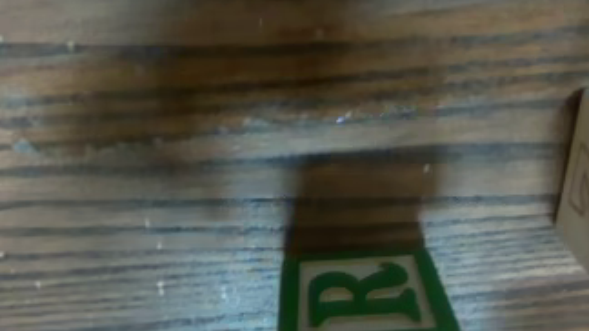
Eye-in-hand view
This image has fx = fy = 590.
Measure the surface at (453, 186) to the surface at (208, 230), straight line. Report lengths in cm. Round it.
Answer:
5
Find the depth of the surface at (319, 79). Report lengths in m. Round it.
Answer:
0.11
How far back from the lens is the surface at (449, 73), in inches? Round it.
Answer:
4
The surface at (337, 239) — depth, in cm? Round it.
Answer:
12
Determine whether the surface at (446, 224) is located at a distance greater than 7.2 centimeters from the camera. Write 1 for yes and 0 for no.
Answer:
1
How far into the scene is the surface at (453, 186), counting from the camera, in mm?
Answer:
114
